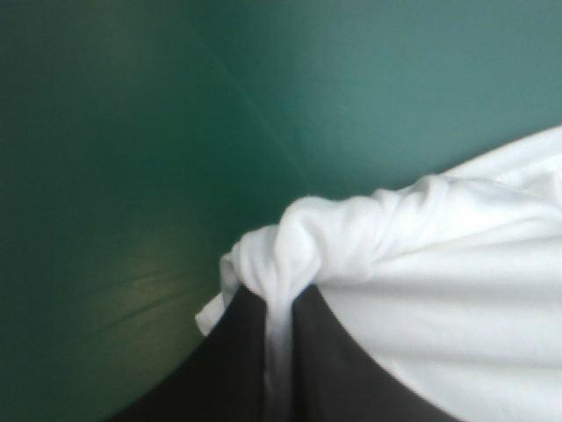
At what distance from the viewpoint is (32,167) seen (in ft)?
0.655

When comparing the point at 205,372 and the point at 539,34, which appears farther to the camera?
the point at 539,34

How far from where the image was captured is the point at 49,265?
19.8 cm

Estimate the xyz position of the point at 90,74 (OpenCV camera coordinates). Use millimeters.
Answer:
(-84, -52, 197)

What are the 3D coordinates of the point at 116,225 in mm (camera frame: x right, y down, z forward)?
(-72, 16, 194)

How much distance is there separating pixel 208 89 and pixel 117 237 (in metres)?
0.077

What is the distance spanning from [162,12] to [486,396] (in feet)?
0.650

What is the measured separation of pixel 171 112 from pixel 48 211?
72 mm

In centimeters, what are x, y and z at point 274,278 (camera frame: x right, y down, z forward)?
(-0.1, 2.2, 10.5)

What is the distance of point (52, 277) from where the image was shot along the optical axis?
198 millimetres

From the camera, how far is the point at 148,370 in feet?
0.627

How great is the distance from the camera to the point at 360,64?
180mm

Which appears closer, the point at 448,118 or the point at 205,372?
the point at 205,372

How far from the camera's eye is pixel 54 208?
0.649ft

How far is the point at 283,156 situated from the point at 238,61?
0.151ft

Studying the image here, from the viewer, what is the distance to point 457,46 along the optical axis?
175 millimetres

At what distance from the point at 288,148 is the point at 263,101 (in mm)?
23

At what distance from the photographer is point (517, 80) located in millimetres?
171

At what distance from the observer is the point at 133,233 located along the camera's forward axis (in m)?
0.193

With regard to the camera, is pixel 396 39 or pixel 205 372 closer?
pixel 205 372

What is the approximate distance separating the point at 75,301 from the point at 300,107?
13.2cm
